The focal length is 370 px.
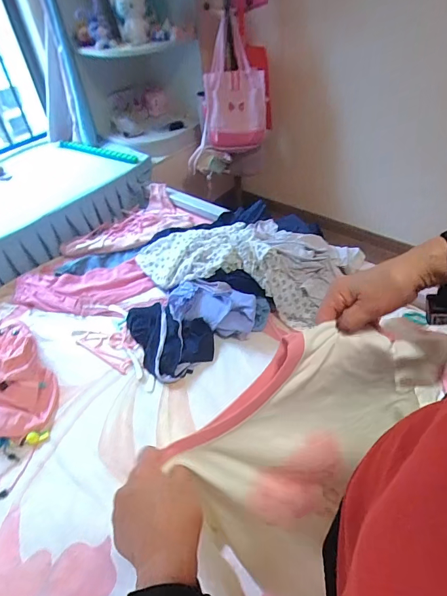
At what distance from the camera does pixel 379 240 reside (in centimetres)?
219.1

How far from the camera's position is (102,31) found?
5.869 feet

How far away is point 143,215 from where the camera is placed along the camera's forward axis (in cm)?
174.5

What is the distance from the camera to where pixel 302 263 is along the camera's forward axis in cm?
119.5

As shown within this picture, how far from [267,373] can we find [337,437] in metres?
0.146

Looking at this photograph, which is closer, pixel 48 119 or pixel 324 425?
pixel 324 425

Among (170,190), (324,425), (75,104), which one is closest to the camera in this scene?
(324,425)

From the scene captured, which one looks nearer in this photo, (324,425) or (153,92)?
(324,425)

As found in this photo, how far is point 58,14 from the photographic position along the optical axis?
5.864 ft

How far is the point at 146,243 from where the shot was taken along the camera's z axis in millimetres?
1545

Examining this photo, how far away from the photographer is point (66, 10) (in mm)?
1764

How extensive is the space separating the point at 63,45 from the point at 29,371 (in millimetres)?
1699

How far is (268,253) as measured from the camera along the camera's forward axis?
118.1 centimetres

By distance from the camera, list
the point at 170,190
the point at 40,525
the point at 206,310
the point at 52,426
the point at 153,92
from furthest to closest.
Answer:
the point at 153,92, the point at 170,190, the point at 206,310, the point at 52,426, the point at 40,525

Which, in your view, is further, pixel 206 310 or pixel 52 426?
pixel 206 310

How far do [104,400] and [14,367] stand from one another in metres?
0.266

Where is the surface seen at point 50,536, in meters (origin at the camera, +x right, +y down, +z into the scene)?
(-0.376, 0.521, 0.806)

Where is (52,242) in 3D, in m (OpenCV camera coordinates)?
(-0.732, -0.240, 1.587)

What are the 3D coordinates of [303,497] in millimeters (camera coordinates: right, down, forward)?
(105, 260, 482)

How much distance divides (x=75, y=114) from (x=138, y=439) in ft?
5.811

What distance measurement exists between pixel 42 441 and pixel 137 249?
82.9cm

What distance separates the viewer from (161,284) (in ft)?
4.381

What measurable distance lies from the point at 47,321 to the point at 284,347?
1095 mm
